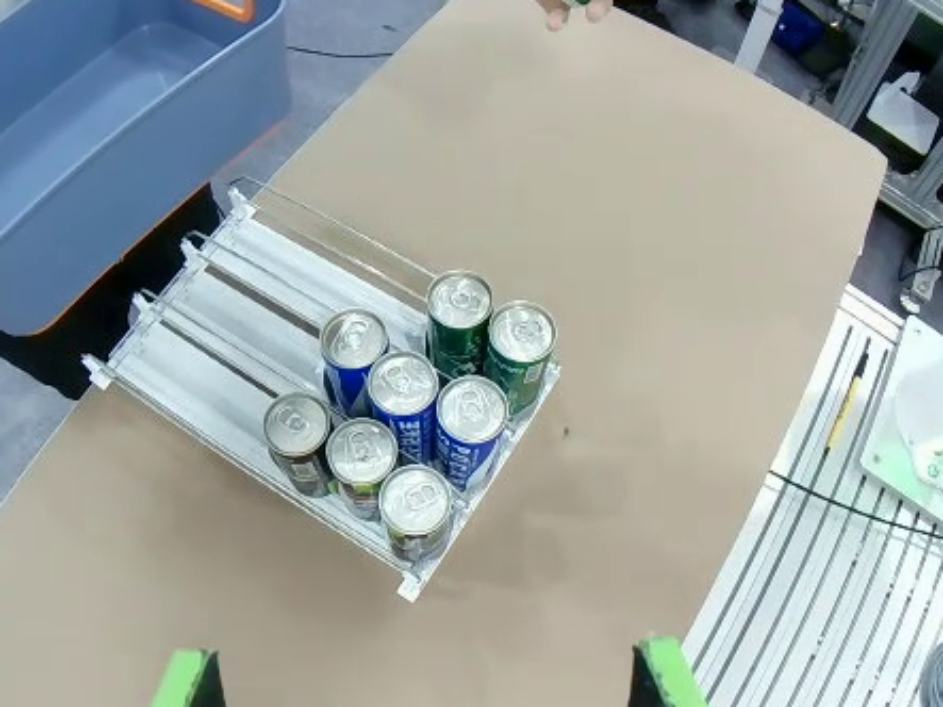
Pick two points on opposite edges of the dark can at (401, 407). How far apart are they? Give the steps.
Real size ≈ 4.4 cm
Edge pixels: (371, 407), (433, 407)
Apparent size = 433 - 371 = 62 px
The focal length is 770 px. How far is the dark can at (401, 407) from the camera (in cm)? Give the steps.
Depth = focal length * real size / apparent size = 770 * 4.4 / 62 = 54.6 cm
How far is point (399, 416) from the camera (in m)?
0.547
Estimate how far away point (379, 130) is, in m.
0.813
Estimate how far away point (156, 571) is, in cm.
64.2
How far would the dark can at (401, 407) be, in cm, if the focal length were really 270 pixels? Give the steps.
Depth = focal length * real size / apparent size = 270 * 4.4 / 62 = 19.2 cm
